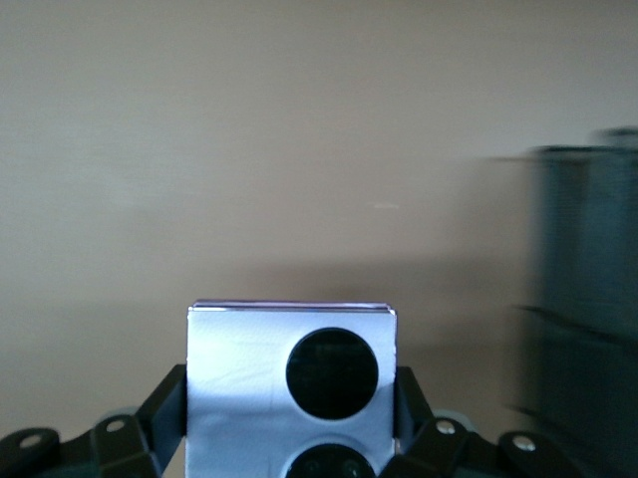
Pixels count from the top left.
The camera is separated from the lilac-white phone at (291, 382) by 134 mm.
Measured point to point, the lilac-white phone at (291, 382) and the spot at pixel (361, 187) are 195 mm apart.
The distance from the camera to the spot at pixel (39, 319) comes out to 273 mm.
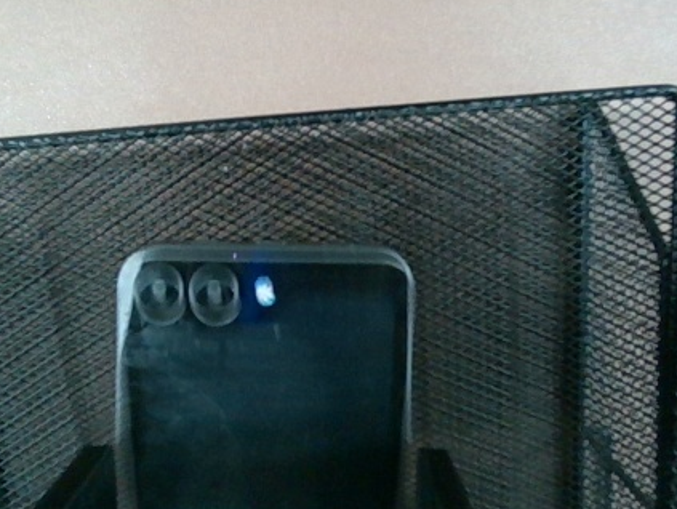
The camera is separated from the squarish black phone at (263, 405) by 154 mm.
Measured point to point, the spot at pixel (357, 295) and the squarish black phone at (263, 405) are 37 mm apart.
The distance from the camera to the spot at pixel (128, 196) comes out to 227 mm.
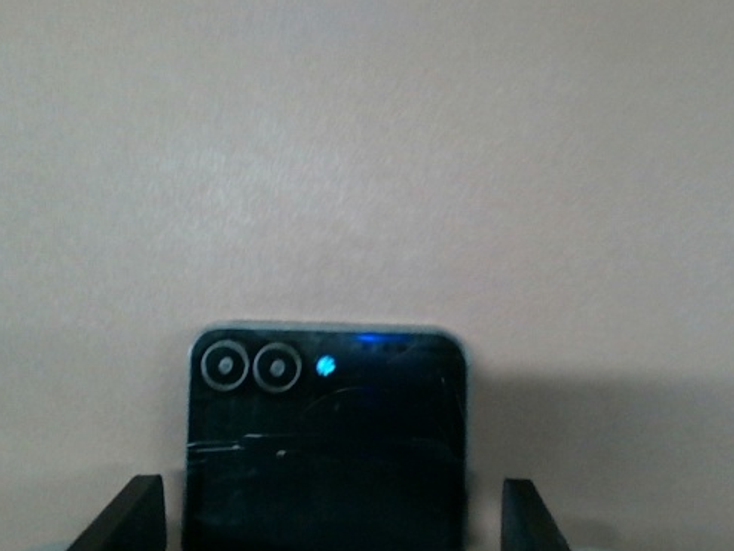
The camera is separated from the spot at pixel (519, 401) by 159 mm.
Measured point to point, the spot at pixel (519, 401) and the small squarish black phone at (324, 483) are 58 mm apart.
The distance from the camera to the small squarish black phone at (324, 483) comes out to 150 mm.
